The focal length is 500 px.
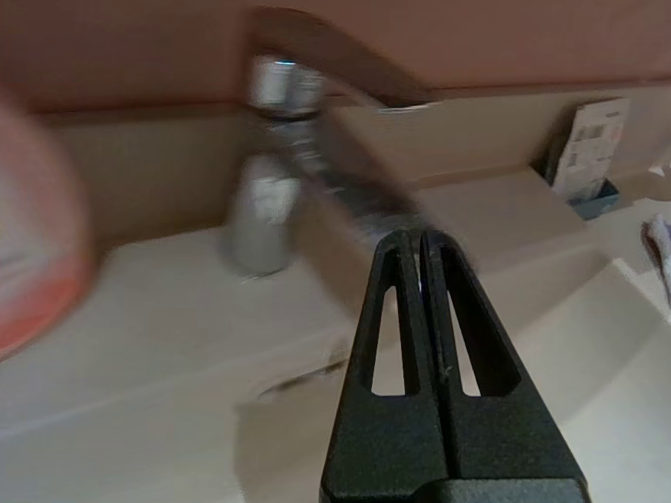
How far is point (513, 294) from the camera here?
1.303 feet

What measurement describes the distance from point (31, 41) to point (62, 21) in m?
0.018

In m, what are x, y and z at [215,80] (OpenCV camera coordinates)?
(-0.071, -0.101, 0.303)

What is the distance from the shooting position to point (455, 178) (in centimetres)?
44.7

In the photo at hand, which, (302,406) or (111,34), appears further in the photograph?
(302,406)

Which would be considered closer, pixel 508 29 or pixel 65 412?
pixel 65 412

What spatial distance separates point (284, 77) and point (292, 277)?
0.156m

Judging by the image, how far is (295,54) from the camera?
0.208 metres

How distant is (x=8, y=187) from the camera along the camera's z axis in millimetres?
215

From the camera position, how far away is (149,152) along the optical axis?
0.305 meters

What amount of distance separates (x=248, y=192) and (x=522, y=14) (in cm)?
24.9

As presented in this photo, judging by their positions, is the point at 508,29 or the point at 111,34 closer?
the point at 111,34

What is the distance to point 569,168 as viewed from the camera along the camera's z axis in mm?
472

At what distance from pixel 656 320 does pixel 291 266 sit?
291 mm

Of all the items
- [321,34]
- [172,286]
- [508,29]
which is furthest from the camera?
[508,29]

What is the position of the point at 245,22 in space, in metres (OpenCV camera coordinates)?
(-0.050, -0.129, 0.287)

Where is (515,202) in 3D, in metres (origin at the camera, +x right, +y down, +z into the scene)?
(0.162, -0.044, 0.437)

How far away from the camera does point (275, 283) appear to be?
0.340m

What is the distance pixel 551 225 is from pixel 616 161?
22.0cm

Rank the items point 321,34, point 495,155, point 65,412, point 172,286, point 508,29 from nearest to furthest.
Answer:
point 321,34, point 65,412, point 172,286, point 508,29, point 495,155

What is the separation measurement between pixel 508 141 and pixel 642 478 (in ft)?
0.989

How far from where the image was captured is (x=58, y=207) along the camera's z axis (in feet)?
0.816

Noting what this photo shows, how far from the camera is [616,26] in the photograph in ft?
1.359
